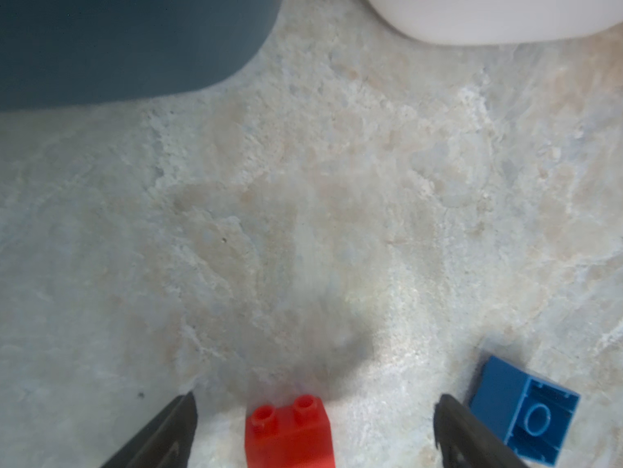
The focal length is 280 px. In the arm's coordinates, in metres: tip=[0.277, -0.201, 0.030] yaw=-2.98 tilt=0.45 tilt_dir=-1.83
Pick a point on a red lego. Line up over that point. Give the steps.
Red lego: pixel (289, 449)
Going straight down, the gripper lands at: (301, 379)
Error right in the picture ~ -0.008 m
Error up in the picture ~ -0.016 m
Picture right, in the arm's axes = (cos(yaw), sin(yaw)) = (cos(-2.98), sin(-2.98)) = (-0.987, -0.161)
Picture up, in the arm's axes = (-sin(yaw), cos(yaw)) = (0.161, -0.987)
Move = error right * picture right + error up * picture up = -0.008 * (-0.987, -0.161) + (-0.016) * (0.161, -0.987) = (0.005, 0.017) m
New position = tip + move = (0.277, -0.201) + (0.005, 0.017) = (0.282, -0.184) m
Distance to move = sqrt(0.005**2 + 0.017**2) = 0.018 m
Lined up to begin with (within 0.02 m)? 0.018 < 0.02, so yes
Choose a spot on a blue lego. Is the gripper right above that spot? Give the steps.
Blue lego: pixel (523, 406)
Going straight down, the gripper lands at: (301, 379)
Error right in the picture ~ 0.092 m
Error up in the picture ~ -0.012 m
Picture right, in the arm's axes = (cos(yaw), sin(yaw)) = (cos(-2.98), sin(-2.98)) = (-0.987, -0.161)
Picture up, in the arm's axes = (-sin(yaw), cos(yaw)) = (0.161, -0.987)
Move = error right * picture right + error up * picture up = 0.092 * (-0.987, -0.161) + (-0.012) * (0.161, -0.987) = (-0.093, -0.003) m
New position = tip + move = (0.277, -0.201) + (-0.093, -0.003) = (0.184, -0.204) m
Distance to move = sqrt((-0.093)**2 + (-0.003)**2) = 0.093 m
Lined up (within 0.02 m)? 0.093 >= 0.02, so no
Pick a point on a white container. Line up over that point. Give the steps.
White container: pixel (436, 21)
Going straight down, the gripper lands at: (301, 379)
Error right in the picture ~ 0.042 m
Error up in the picture ~ 0.124 m
Picture right, in the arm's axes = (cos(yaw), sin(yaw)) = (cos(-2.98), sin(-2.98)) = (-0.987, -0.161)
Picture up, in the arm's axes = (-sin(yaw), cos(yaw)) = (0.161, -0.987)
Move = error right * picture right + error up * picture up = 0.042 * (-0.987, -0.161) + 0.124 * (0.161, -0.987) = (-0.021, -0.129) m
New position = tip + move = (0.277, -0.201) + (-0.021, -0.129) = (0.256, -0.330) m
Distance to move = sqrt((-0.021)**2 + (-0.129)**2) = 0.131 m
Lined up to begin with (within 0.02 m)? 0.131 >= 0.02, so no
